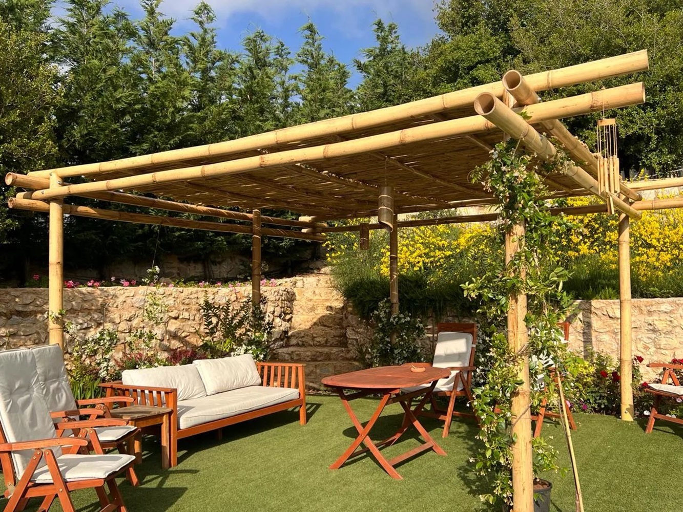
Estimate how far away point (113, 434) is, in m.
3.973
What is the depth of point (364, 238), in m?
7.520
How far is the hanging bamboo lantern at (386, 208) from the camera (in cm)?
453.5
